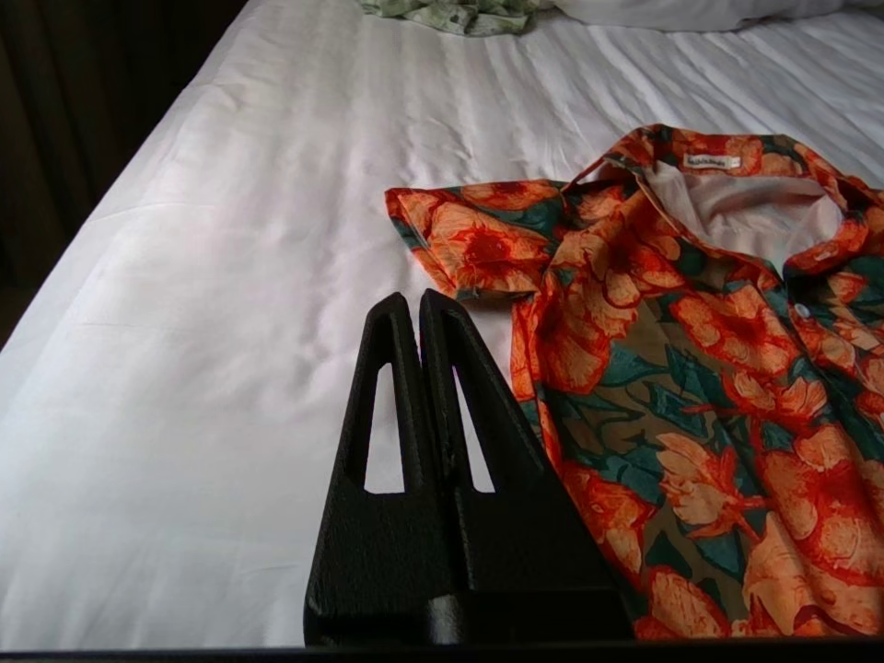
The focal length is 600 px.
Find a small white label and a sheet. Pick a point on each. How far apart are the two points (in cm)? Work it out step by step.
Small white label: pixel (723, 162), depth ≈ 64.6 cm
Sheet: pixel (100, 526), depth ≈ 26.9 cm
Gap across the image ≈ 58.2 cm
Depth gap = 64.6 − 26.9 = 37.7 cm
Total distance = √(gap across the image² + depth gap²) = √(58.2² + 37.7²) = 69.3 cm
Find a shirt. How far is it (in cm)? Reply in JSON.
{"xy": [731, 376], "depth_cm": 40.1}
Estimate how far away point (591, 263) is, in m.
0.474
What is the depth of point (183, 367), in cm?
34.9
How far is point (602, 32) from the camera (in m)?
1.043
